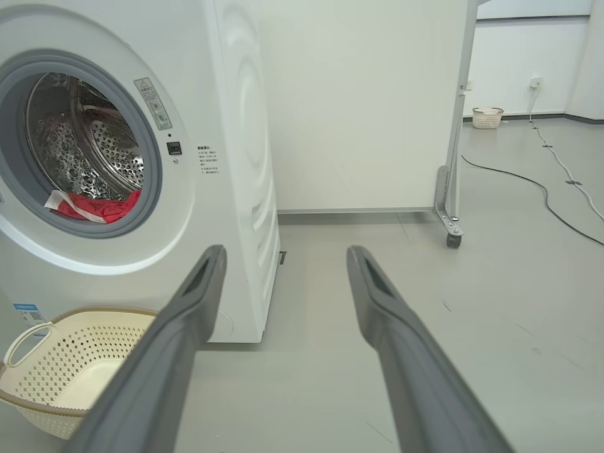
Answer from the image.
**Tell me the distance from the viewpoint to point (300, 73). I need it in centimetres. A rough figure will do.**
94 cm

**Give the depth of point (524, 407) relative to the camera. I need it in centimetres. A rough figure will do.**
53 cm

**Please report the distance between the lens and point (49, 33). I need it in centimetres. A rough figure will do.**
42 cm

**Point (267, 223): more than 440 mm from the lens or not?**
yes

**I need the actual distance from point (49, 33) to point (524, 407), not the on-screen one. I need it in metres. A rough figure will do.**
0.96 m

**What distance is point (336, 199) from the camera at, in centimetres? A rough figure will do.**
111 cm

